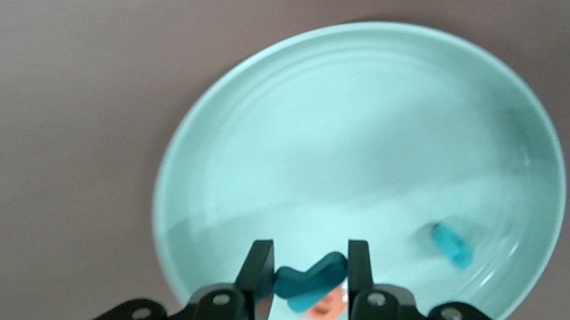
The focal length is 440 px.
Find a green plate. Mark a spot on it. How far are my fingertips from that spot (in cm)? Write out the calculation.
Where the fingertips would meet: pixel (312, 267), depth ≈ 16.4 cm
Green plate: pixel (375, 133), depth ≈ 22.1 cm
Forward = object depth - fingertip depth = 22.1 - 16.4 = 5.7 cm
Right of the fingertips ≈ 2.8 cm
Down from the fingertips ≈ -4.7 cm
Straight-line distance = √(forward² + right² + down²) = √(5.7² + 2.8² + (-4.7)²) = 7.9 cm
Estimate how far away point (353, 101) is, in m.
0.214
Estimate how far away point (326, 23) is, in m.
0.206
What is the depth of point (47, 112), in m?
0.208
